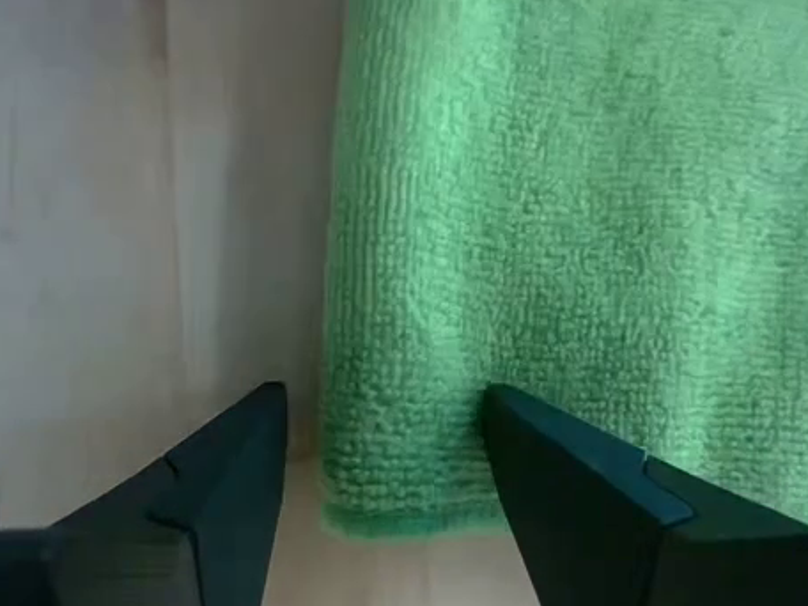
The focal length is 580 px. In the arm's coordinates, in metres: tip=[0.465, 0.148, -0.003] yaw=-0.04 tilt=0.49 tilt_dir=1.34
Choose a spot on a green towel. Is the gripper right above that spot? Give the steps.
Green towel: at (622, 233)
Where the gripper would land: (400, 406)
Error right in the picture ≈ 0.044 m
Error up in the picture ≈ 0.034 m
Picture right, in the arm's axes = (cos(yaw), sin(yaw)) = (cos(-0.04), sin(-0.04)) = (0.999, -0.040)
Picture up, in the arm's axes = (-sin(yaw), cos(yaw)) = (0.040, 0.999)
Move = error right × picture right + error up × picture up = 0.044 × (0.999, -0.040) + 0.034 × (0.040, 0.999) = (0.045, 0.032) m
Goal = tip + move = (0.465, 0.148) + (0.045, 0.032) = (0.510, 0.180) m
Length of the move = √(0.045² + 0.032²) = 0.055 m
Lined up (within 0.02 m)? 0.055 ≥ 0.02, so no
